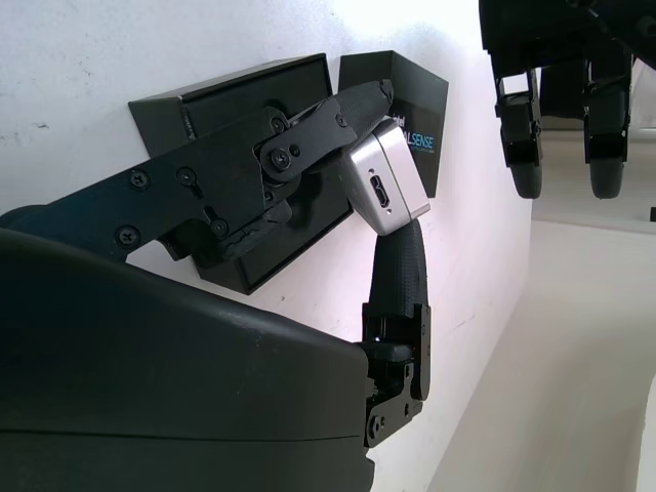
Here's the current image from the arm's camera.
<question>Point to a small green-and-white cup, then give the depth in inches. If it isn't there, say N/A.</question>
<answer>N/A</answer>
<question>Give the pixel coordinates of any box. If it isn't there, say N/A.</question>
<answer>x=295, y=232</answer>
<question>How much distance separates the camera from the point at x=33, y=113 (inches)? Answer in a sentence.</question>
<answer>Its depth is about 5.6 inches.</answer>
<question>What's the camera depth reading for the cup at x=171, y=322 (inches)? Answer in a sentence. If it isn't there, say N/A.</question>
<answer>N/A</answer>
